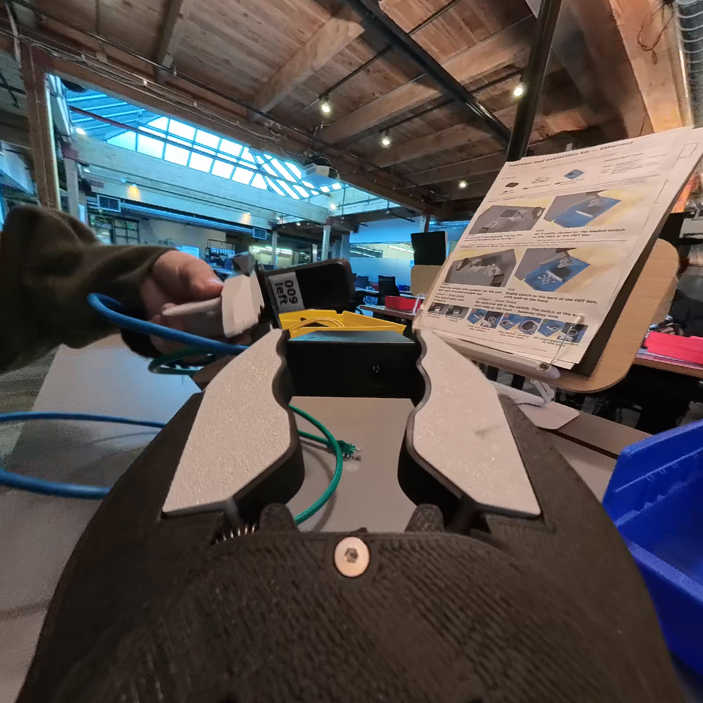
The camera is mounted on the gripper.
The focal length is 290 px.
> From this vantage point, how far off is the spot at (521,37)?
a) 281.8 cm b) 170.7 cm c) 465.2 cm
a)
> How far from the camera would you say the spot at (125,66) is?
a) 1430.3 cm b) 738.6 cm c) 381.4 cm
c)
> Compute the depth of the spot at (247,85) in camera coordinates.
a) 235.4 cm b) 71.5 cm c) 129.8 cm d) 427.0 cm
d)
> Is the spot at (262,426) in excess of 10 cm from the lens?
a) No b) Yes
a)
